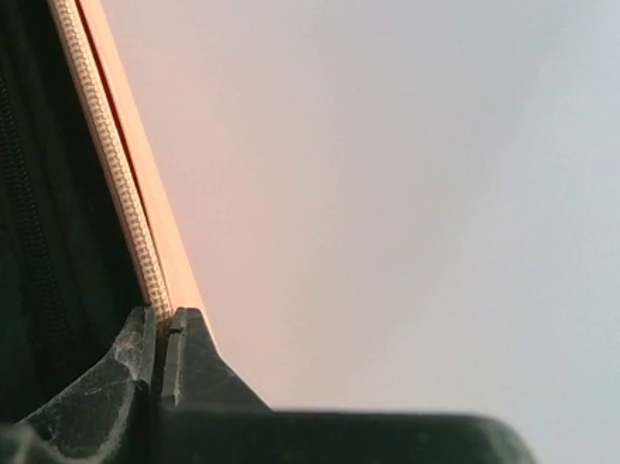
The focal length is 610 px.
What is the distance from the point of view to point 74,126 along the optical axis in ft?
0.576

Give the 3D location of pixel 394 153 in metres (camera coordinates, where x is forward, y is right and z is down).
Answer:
(0.255, 0.032, -0.031)

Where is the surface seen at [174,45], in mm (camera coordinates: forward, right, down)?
(260, -59, -80)

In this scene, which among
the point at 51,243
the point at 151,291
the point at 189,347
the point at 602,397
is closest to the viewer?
the point at 189,347

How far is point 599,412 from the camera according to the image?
0.250 m

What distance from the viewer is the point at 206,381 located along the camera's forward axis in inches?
3.61

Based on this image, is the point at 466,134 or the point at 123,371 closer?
the point at 123,371

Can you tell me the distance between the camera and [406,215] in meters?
0.254

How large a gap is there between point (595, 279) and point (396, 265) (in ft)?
0.239

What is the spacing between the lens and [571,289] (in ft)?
0.826

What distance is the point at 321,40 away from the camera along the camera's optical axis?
0.259 meters

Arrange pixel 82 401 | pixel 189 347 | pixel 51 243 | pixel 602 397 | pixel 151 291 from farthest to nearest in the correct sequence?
pixel 602 397, pixel 51 243, pixel 151 291, pixel 189 347, pixel 82 401

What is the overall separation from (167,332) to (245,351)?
0.134 m

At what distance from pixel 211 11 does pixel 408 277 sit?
0.454ft

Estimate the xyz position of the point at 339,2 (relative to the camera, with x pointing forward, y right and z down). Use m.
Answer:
(0.258, 0.011, -0.094)

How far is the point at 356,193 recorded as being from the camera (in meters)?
0.255

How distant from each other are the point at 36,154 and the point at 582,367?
21.3 centimetres

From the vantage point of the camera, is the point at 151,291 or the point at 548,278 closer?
the point at 151,291

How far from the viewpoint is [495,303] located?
252mm

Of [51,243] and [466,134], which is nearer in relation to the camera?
[51,243]

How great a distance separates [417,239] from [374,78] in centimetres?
6.7

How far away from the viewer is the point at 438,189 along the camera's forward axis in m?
0.254

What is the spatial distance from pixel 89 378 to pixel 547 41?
227mm
